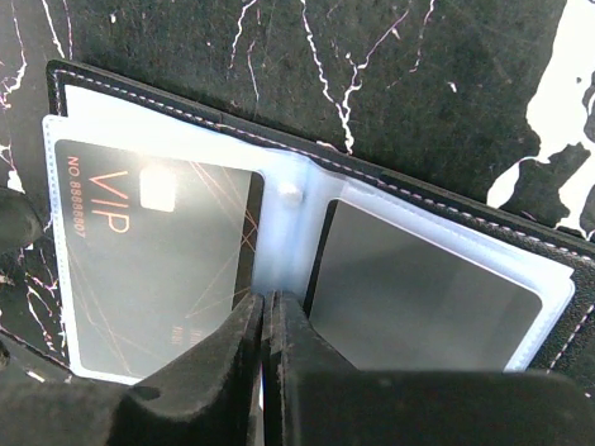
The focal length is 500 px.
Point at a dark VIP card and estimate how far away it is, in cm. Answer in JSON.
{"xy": [158, 265], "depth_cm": 14.8}
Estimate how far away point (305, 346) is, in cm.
9.8
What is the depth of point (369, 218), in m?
0.118
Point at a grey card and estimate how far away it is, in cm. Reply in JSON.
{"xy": [431, 290], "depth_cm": 11.8}
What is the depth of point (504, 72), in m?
0.100
